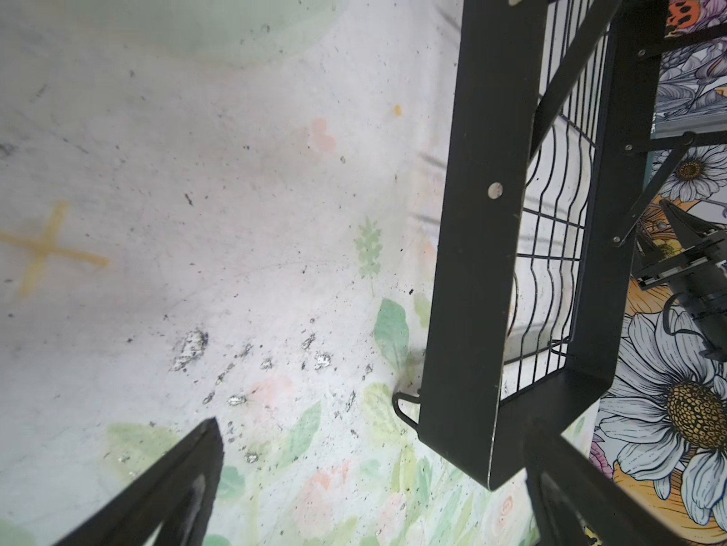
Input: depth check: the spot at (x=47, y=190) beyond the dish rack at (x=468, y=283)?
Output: No.
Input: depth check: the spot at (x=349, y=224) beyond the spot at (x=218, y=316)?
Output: Yes.
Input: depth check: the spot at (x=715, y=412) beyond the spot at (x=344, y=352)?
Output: Yes.
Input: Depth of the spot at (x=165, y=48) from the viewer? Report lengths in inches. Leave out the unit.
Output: 5
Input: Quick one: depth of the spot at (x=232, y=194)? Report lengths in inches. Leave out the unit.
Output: 5
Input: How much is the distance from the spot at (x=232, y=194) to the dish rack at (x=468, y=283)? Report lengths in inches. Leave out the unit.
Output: 5
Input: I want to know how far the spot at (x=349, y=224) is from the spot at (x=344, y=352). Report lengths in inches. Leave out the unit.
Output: 3
